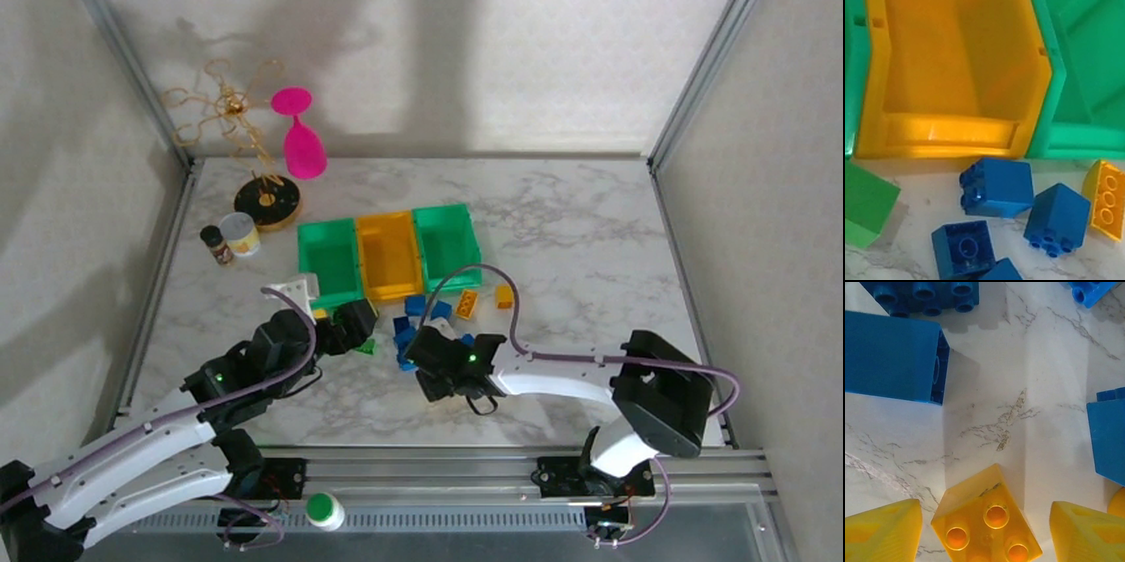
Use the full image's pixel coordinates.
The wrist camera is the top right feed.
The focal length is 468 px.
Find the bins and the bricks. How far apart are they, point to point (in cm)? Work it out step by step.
Bins: pixel (999, 15), depth ≈ 34.7 cm
Bricks: pixel (995, 186), depth ≈ 31.0 cm
Gap across the image ≈ 12.4 cm
Depth gap = 34.7 - 31.0 = 3.7 cm
Straight-line distance = √(gap across the image² + depth gap²) = √(12.4² + 3.7²) = 12.9 cm
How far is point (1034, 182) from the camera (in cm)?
37.1
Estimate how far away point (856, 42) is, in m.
0.239
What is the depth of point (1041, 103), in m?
0.322
